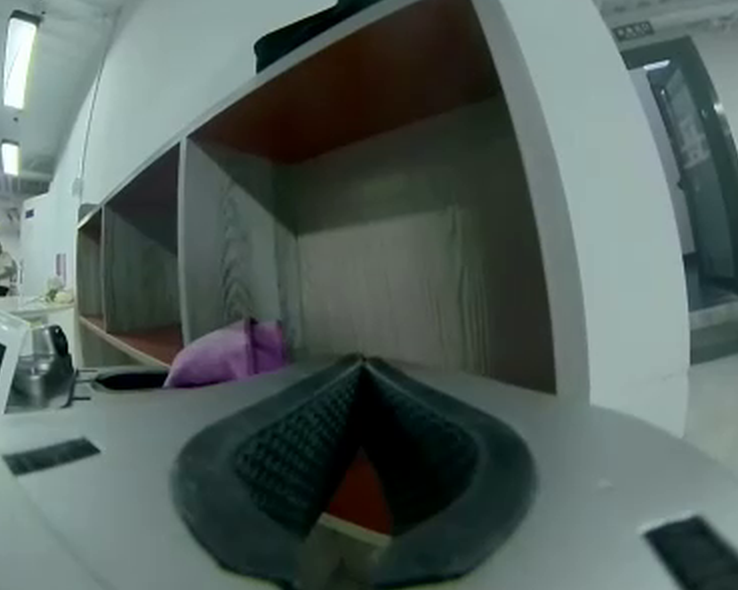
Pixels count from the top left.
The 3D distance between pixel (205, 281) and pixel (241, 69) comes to 37.0 cm.
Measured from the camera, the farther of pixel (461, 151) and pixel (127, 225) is pixel (127, 225).
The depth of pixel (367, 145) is 27.2 cm.
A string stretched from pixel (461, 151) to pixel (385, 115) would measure 7.3 cm.
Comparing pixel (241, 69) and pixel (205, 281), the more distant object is pixel (241, 69).
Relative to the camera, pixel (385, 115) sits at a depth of 22.3 cm.
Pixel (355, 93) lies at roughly 18.3 cm from the camera.
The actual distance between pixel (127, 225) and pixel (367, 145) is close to 43.2 cm.
